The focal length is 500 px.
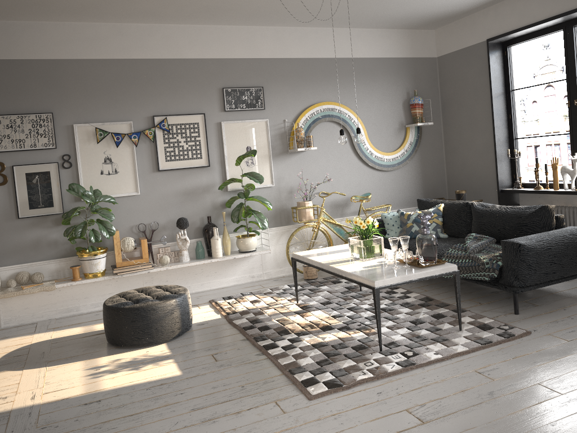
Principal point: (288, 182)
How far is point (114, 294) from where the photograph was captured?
5305 mm

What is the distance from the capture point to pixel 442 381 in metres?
2.94

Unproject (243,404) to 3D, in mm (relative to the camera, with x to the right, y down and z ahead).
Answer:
(-259, 1282, 2879)

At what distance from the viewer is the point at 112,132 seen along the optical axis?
5.27m

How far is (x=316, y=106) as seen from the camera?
20.3 ft

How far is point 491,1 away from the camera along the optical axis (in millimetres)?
5783

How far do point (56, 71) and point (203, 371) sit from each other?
3448mm

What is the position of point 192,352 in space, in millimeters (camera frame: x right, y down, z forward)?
(-724, 1286, 3781)

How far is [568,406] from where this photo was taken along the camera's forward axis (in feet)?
8.38

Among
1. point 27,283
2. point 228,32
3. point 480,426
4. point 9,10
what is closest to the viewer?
point 480,426

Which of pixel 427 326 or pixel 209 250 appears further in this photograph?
pixel 209 250

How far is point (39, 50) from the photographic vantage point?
198 inches

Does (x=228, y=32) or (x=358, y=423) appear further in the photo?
(x=228, y=32)

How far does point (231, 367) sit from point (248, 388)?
0.37 metres

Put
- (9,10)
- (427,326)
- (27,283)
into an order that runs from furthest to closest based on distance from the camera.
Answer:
(27,283)
(9,10)
(427,326)

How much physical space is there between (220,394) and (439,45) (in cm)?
555

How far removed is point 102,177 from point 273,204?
1.95m

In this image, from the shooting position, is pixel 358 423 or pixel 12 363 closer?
pixel 358 423

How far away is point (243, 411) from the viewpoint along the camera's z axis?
280cm

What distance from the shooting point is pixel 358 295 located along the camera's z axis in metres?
4.81

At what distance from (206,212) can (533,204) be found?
3912mm

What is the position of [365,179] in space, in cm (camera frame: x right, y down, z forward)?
(101, -4, 650)

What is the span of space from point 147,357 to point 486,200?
455cm
